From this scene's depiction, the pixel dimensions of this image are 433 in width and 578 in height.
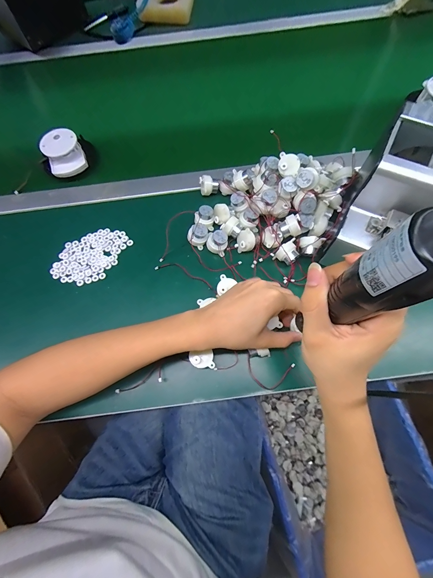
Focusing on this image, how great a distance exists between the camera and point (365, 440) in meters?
0.227

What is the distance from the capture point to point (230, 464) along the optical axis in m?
0.395

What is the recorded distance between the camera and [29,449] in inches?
29.71

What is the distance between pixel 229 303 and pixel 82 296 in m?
0.245

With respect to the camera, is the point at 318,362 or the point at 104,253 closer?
the point at 318,362

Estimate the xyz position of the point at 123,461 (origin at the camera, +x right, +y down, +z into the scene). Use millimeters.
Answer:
(-158, 292, 434)

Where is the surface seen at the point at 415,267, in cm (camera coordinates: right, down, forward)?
(9.0, -1.0, 11.6)

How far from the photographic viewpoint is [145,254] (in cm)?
41.5

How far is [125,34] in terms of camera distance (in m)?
0.618

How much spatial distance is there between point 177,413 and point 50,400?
208mm

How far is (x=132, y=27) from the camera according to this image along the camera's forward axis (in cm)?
61.2

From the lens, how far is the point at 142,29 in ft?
2.053

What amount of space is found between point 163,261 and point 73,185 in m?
0.237

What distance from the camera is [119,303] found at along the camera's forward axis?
0.399 metres

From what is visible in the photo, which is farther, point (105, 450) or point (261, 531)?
point (105, 450)

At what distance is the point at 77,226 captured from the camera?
0.438 m

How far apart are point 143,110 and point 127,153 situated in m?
0.433

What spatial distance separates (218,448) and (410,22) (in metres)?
1.039

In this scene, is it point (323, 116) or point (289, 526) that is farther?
point (323, 116)

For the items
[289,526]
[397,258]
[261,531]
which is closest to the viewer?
[397,258]

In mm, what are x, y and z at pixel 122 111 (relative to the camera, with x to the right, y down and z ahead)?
(-283, -535, 775)

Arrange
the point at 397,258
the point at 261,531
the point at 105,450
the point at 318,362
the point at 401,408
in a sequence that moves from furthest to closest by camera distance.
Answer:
the point at 401,408
the point at 105,450
the point at 261,531
the point at 318,362
the point at 397,258

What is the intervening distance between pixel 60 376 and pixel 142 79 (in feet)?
2.505
